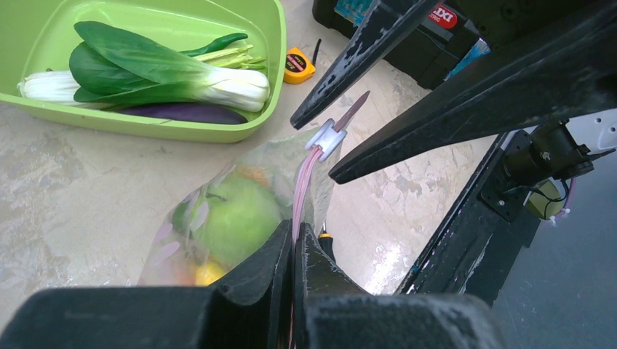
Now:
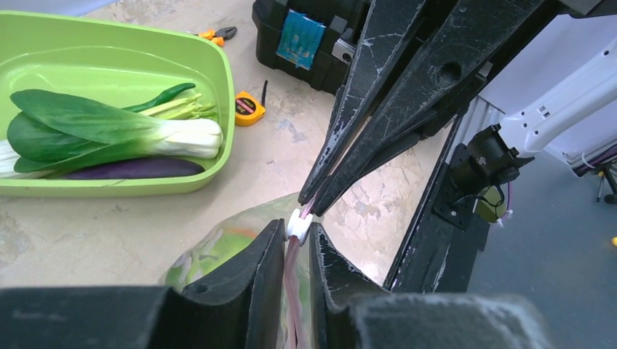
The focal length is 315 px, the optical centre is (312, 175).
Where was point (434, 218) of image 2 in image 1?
[479, 205]
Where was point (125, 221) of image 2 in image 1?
[168, 162]
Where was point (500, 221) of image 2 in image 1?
[553, 219]
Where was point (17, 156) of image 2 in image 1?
[77, 86]
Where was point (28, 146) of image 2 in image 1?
[86, 76]
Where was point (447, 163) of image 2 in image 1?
[502, 149]
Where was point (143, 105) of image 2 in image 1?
[195, 51]
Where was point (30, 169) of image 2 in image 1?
[87, 100]
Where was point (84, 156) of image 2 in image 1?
[135, 92]
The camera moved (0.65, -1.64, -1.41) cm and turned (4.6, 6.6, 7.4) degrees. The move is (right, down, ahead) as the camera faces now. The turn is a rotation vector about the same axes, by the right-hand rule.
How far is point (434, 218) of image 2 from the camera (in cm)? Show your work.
In image 1: (479, 205)
Lens distortion: small
Without the rotation = (479, 205) rotated by (-4.6, -6.6, -7.4) degrees = (440, 210)
Parallax in y = 210 - 218 = -8 px, too small to triangulate
Estimated depth ~ 55.5 cm
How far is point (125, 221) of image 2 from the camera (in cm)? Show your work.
In image 1: (168, 162)
Lens distortion: small
Without the rotation = (168, 162) rotated by (-4.6, -6.6, -7.4) degrees = (122, 210)
Parallax in y = 210 - 221 = -11 px
Pixels from centre = 210 - 175 = 35 px
Depth = (focal length * move down - pixels from centre * move ahead) / parallax = (315 * (-1.64) - 35 * (-1.41)) / (-11) = (-516.6 - (-49.35)) / (-11) = -467.25 / (-11) = 42.5 cm
